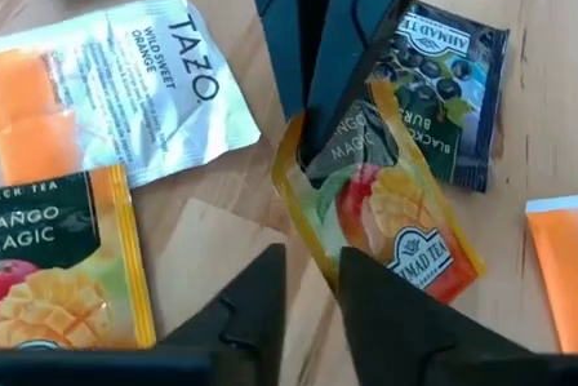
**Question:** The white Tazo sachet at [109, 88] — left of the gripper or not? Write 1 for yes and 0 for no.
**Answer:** 1

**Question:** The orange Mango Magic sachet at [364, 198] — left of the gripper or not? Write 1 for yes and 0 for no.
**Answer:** 0

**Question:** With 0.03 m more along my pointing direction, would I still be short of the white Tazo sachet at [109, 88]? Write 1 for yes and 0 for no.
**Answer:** 1

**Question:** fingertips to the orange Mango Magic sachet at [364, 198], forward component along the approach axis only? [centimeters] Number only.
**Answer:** 1.8

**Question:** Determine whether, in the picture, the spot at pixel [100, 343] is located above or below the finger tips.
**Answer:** below

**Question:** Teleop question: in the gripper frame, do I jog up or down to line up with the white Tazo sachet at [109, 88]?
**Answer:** up

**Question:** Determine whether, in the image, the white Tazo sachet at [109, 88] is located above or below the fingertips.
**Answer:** above

